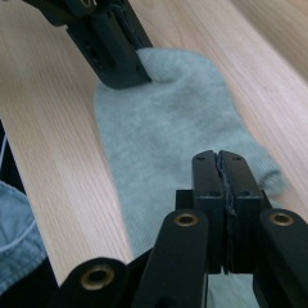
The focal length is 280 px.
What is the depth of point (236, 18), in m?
0.19
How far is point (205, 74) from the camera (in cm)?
15.2
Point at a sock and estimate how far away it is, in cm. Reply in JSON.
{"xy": [171, 128], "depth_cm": 14.4}
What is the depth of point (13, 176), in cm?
24.4
